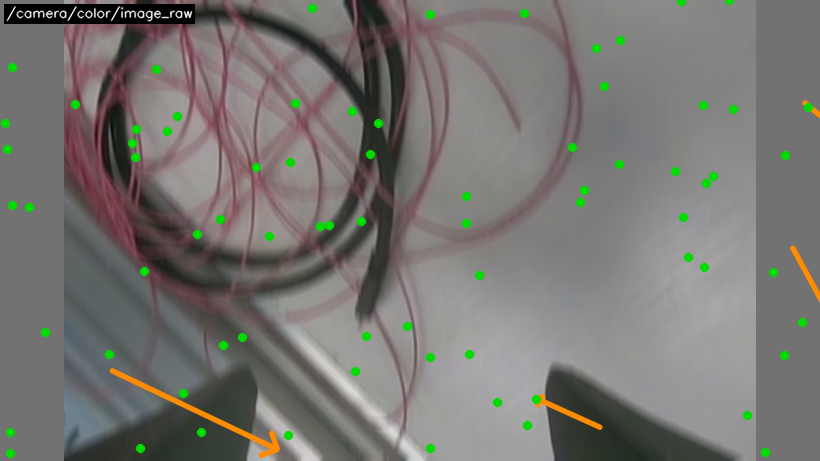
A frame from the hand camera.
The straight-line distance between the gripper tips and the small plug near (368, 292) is 107mm.
